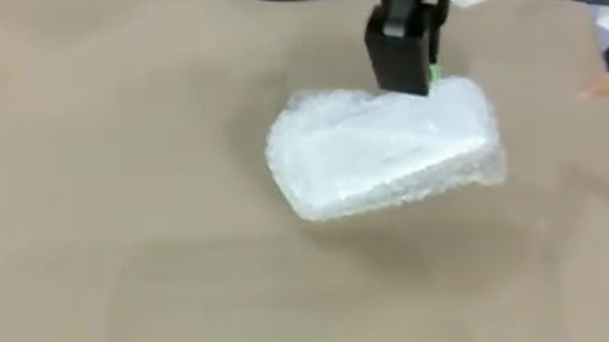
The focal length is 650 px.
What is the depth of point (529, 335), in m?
0.43
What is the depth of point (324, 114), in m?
0.42
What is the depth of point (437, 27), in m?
0.31
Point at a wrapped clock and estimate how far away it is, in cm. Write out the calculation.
Location: (385, 148)
Edge pixels: (268, 163), (497, 130)
Span in pixels = √((497 - 268)² + (163 - 130)²) = 231 px
Physical span ≈ 15.7 cm
Depth = focal length · physical span / span in pixels = 650 · 15.7 / 231 = 44.2 cm
